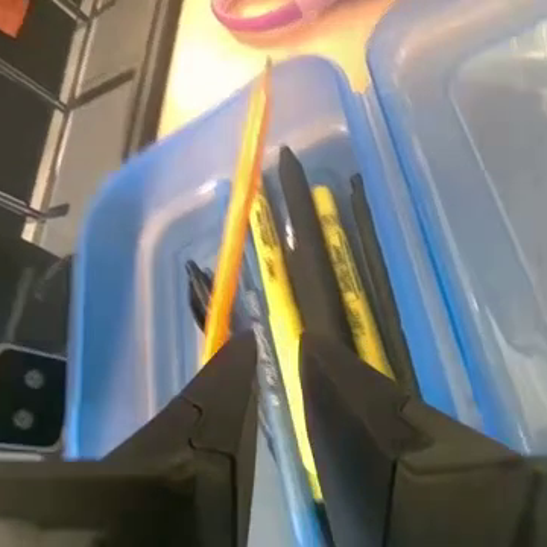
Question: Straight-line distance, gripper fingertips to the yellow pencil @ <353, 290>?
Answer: 6.6 cm

